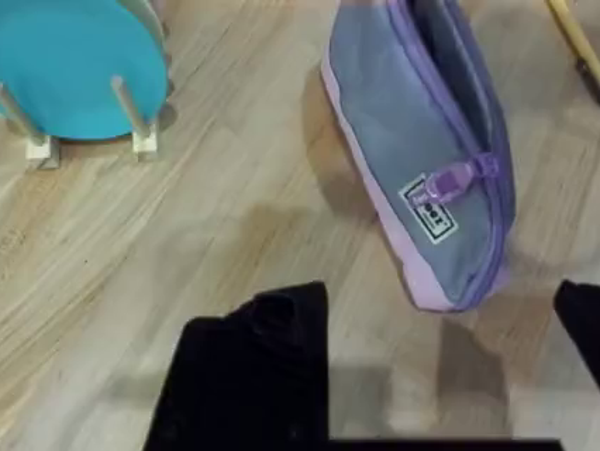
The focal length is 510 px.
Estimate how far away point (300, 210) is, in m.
0.358
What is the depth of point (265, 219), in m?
0.354
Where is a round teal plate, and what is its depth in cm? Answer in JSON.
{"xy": [50, 47], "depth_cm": 28.8}
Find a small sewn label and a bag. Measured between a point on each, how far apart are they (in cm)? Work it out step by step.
Small sewn label: pixel (437, 223), depth: about 30.2 cm
Bag: pixel (406, 75), depth: about 28.6 cm
Offset across the image: about 8.4 cm
Depth offset = 30.2 - 28.6 = 1.6 cm
Straight-line distance = sqrt(offset across the image^2 + depth offset^2) = sqrt(8.4^2 + 1.6^2) = 8.6 cm
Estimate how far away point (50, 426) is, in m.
0.300
